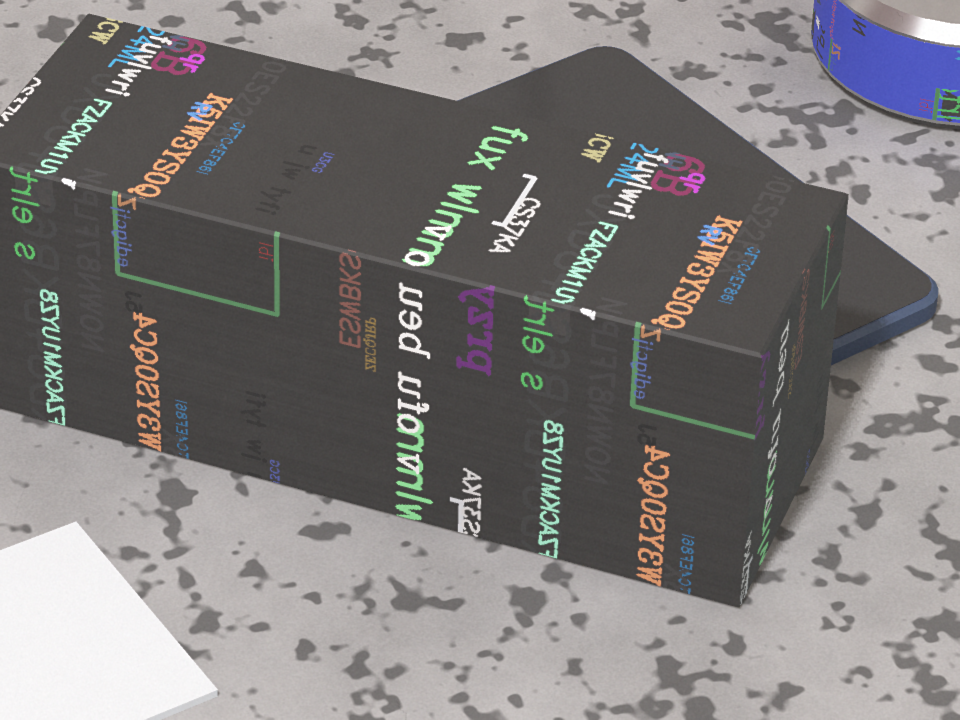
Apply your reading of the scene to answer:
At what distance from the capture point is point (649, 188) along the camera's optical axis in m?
0.910

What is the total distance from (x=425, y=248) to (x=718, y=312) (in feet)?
0.235

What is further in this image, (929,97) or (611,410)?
(929,97)

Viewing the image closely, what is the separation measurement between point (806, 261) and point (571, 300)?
58mm

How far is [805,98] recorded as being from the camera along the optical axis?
3.546 feet

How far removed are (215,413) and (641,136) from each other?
0.581 feet

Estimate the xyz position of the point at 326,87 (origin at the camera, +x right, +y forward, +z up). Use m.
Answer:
(-0.038, 0.941, 0.068)

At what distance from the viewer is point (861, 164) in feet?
3.464

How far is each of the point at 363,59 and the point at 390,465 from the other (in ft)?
0.668

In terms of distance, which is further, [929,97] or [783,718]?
[929,97]

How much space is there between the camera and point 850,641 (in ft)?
2.953

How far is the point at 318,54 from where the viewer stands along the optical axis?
1.093 meters

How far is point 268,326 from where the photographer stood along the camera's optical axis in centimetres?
91.0

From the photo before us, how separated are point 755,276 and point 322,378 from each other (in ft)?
0.361

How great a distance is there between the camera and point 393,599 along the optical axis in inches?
35.74

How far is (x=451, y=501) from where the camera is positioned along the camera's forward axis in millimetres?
922

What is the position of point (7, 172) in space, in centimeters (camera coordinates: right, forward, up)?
(-11.4, 91.2, 4.5)

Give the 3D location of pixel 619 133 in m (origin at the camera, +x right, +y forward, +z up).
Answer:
(0.039, 1.050, 0.063)

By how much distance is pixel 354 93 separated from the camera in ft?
3.080

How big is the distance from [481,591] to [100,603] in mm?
92
